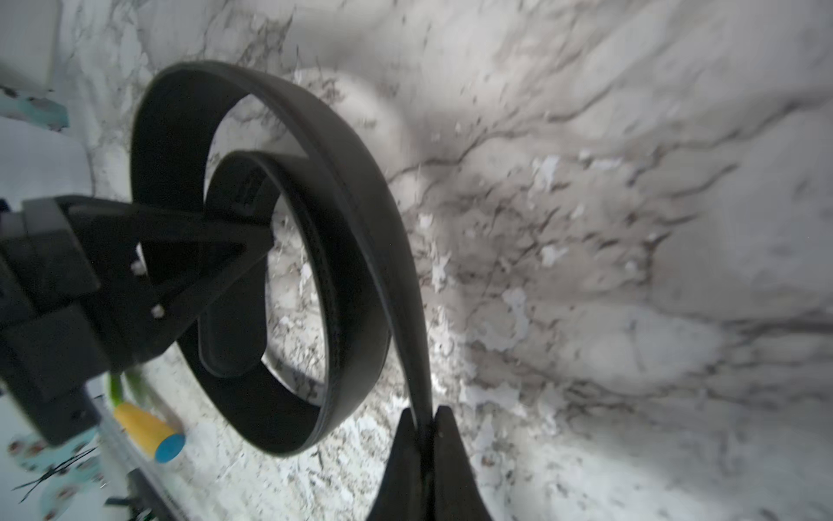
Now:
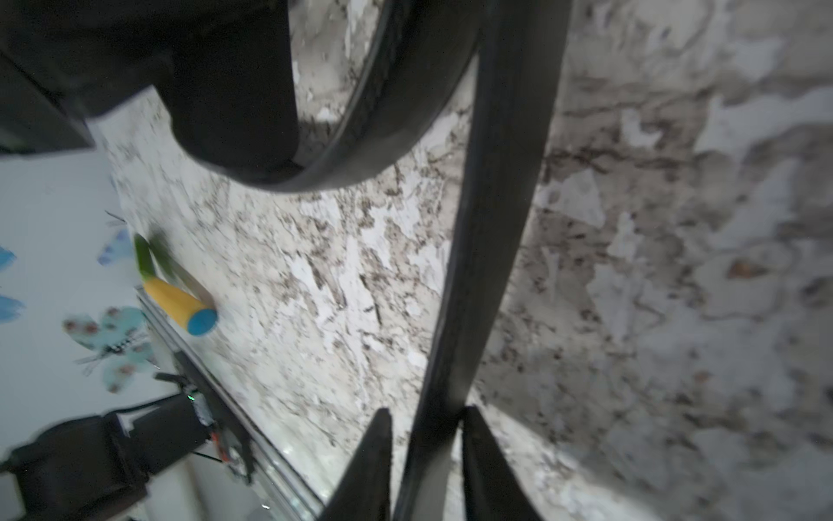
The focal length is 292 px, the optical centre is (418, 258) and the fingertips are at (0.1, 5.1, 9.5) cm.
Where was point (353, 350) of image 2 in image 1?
[303, 484]
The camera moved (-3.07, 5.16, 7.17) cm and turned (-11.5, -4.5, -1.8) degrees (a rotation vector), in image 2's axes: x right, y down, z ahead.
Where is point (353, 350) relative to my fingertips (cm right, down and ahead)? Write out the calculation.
Same point in image 1: (303, 484)
Lens distortion: small, but non-square pixels can throw off triangulation
Depth ≈ 15.1 cm
Right of the camera ≈ -3.4 cm
Down from the camera ≈ 4.4 cm
From the fingertips = (right, down, depth) - fingertips = (-3.4, 4.4, 15.1) - (0.1, 5.1, 9.5) = (-3.5, -0.7, 5.6) cm
Between the fingers? no
